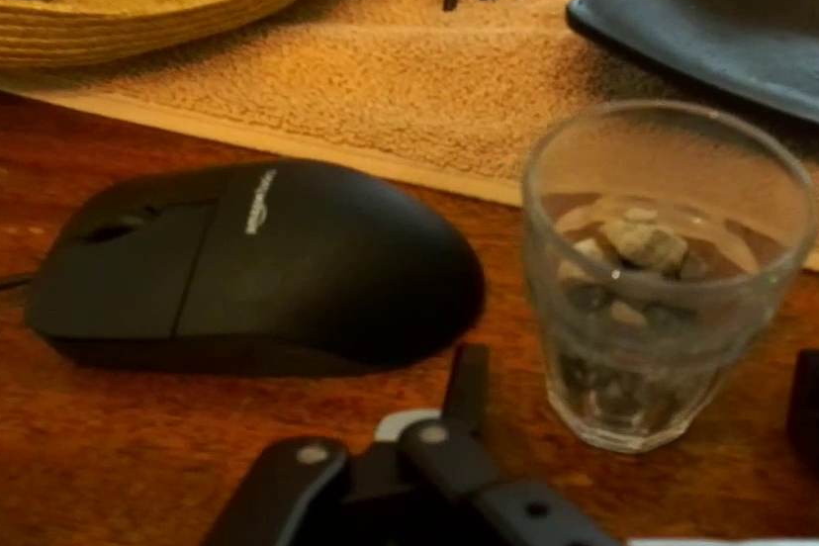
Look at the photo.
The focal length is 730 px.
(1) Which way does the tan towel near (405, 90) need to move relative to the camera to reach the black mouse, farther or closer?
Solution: Closer.
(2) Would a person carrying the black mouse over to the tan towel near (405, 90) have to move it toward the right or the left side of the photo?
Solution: Right.
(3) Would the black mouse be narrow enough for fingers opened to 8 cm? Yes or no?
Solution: Yes.
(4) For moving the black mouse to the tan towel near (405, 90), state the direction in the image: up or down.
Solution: Up.
